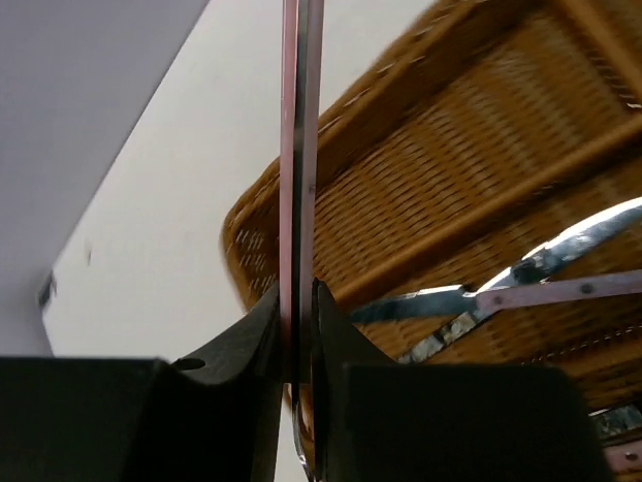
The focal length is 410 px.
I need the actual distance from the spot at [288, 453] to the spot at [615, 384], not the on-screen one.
Somewhere around 28.7 centimeters.
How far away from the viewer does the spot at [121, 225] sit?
About 54.0 centimeters from the camera.
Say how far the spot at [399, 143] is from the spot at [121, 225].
41.8 centimeters
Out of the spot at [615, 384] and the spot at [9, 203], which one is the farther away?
Probably the spot at [9, 203].
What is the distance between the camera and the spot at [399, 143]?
Approximately 27.9 centimeters.
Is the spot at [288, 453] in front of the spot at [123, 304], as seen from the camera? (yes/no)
Yes.
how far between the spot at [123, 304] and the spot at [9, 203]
approx 18.9 centimeters
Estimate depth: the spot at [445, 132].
It's 25.9 centimeters away.
